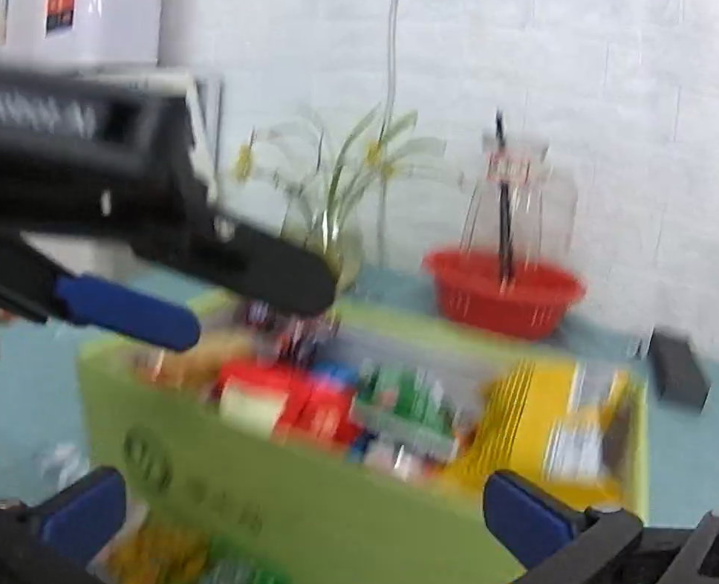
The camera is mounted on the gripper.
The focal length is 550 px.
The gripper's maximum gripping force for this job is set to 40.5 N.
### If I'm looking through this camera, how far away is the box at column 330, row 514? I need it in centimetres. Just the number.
20.6

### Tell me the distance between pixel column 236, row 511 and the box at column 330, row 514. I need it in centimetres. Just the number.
5.3

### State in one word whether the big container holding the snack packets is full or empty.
Full

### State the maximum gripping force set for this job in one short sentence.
The maximum gripping force is 40.5 N.

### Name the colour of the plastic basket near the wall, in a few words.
Bright red.

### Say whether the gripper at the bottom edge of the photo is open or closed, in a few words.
It is open.

